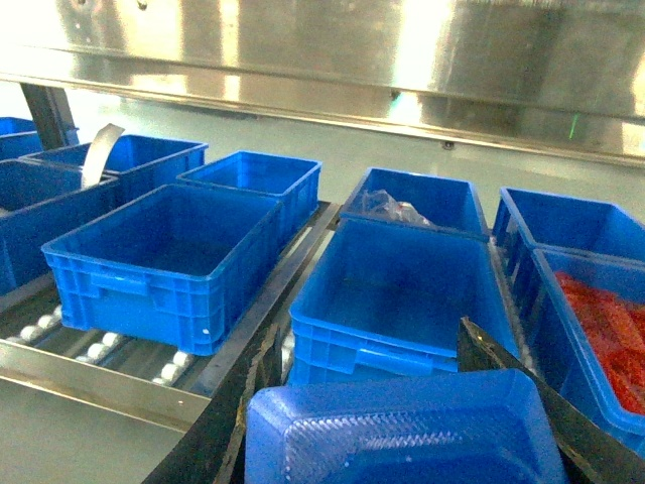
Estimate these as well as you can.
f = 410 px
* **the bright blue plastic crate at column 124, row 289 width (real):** 41 cm
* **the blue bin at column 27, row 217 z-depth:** 81 cm
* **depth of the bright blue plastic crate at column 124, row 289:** 67 cm
